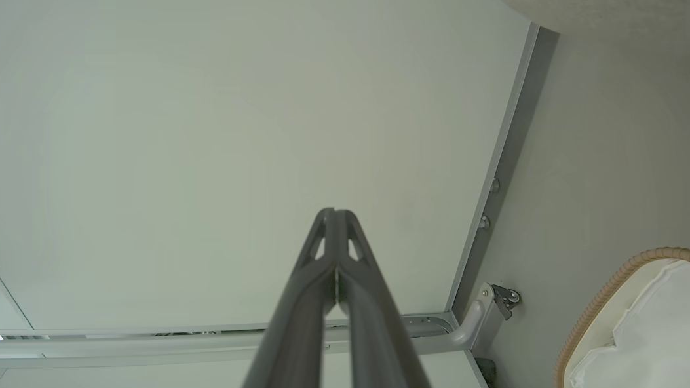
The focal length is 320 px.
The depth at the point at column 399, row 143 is 661 millimetres.
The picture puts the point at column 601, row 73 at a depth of 526 millimetres.
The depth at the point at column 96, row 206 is 633 millimetres.
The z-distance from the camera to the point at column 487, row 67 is 605 millimetres.
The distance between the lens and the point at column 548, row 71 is 639 millimetres.
